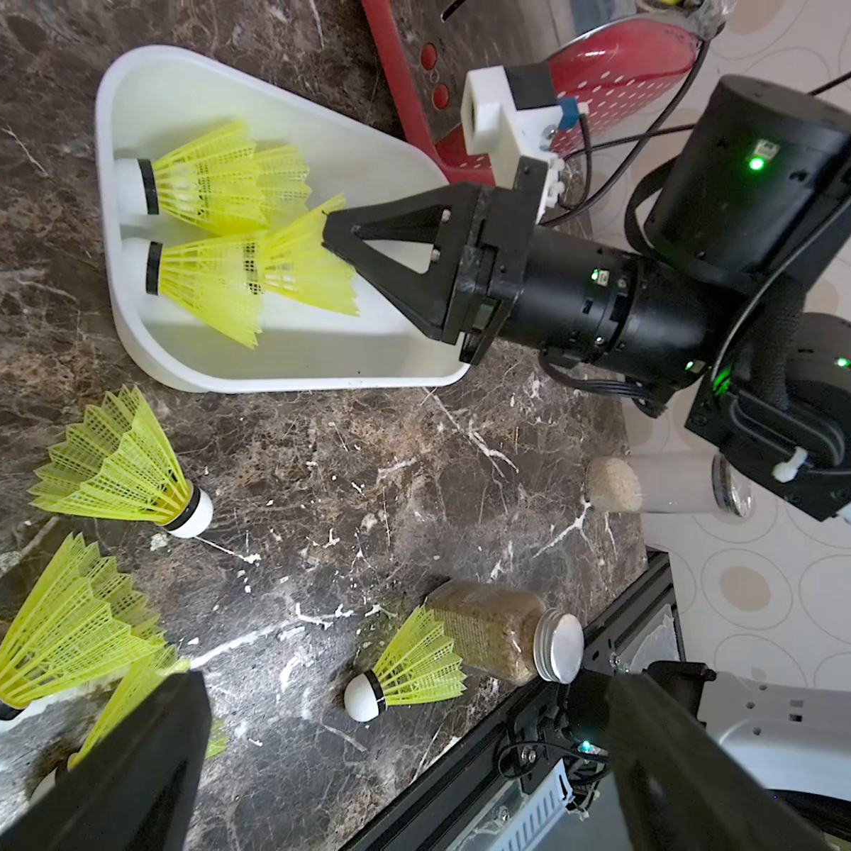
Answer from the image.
Query: Do you know how far the fingertips are from the spice jar at (518, 640)? In centimetres, please. Format: JSON
Result: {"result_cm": 25.7}
Query: To center the white storage box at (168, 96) on the gripper's axis, what sideways and vertical motion is required? In centimetres, please. Format: JSON Count right and down as positive.
Result: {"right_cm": -11.8, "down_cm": -11.8}
Query: If we only count the gripper's forward direction, how far is the shuttlecock at (419, 675) from the fingertips? In centimetres, please. Format: JSON
Result: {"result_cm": 15.7}
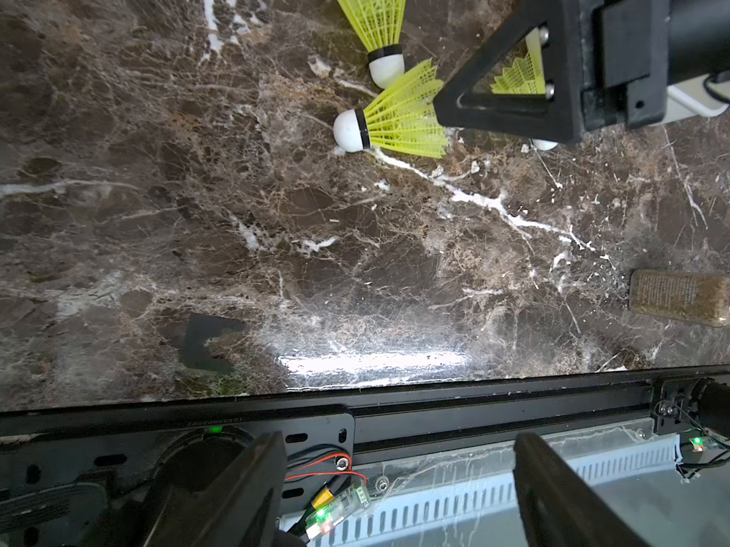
Query: Do you know how far the fingertips are from the spice jar? In centimetres, please. Format: JSON
Result: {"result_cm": 37.8}
